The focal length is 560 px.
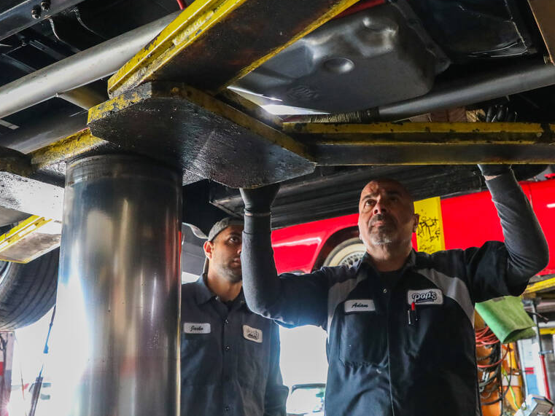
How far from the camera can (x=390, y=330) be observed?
1.43 metres

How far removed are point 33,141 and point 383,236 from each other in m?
1.09

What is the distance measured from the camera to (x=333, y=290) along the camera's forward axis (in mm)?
1617

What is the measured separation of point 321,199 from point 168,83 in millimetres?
1578

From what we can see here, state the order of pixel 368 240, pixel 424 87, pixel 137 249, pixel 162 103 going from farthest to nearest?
pixel 368 240
pixel 424 87
pixel 137 249
pixel 162 103

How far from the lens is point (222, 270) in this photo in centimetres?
212

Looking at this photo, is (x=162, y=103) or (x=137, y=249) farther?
(x=137, y=249)

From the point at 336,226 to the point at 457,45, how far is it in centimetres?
266

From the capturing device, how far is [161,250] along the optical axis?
107 centimetres

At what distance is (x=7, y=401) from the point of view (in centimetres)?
699

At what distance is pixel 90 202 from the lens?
3.51 ft

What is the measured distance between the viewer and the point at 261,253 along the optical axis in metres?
1.48

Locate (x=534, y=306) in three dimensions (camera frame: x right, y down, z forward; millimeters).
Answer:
(1969, 758, 4112)

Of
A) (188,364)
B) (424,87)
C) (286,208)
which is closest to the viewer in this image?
(424,87)

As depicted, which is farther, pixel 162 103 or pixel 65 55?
pixel 65 55

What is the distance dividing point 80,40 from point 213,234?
920mm

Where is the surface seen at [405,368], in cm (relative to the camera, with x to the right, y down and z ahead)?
(32, 40, 136)

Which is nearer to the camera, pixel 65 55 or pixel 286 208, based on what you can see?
pixel 65 55

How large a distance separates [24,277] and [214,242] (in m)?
1.36

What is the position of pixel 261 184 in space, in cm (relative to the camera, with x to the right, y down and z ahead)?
(-3, -5, 115)

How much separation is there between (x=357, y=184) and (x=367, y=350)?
92 centimetres

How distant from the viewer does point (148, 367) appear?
1.00 m

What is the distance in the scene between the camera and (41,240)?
1.69 m
